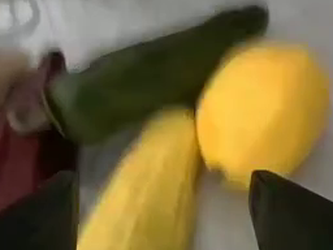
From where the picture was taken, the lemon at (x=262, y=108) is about 0.15 meters away.
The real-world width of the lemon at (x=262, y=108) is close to 0.05 meters.
